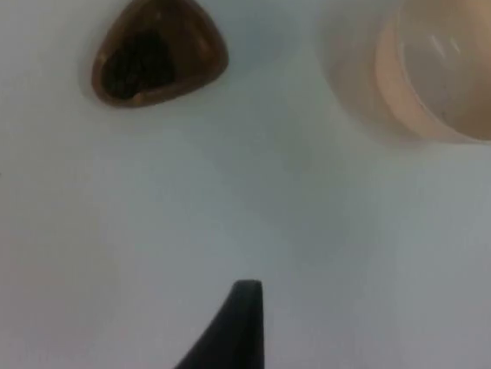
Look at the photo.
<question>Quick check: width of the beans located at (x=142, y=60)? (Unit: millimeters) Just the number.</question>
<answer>49</answer>
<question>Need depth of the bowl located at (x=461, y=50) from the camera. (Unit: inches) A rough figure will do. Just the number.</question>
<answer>19</answer>
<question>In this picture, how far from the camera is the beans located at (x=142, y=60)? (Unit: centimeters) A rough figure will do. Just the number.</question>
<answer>36</answer>
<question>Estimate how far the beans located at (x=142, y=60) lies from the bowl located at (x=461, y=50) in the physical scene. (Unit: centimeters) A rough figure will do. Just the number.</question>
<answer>28</answer>
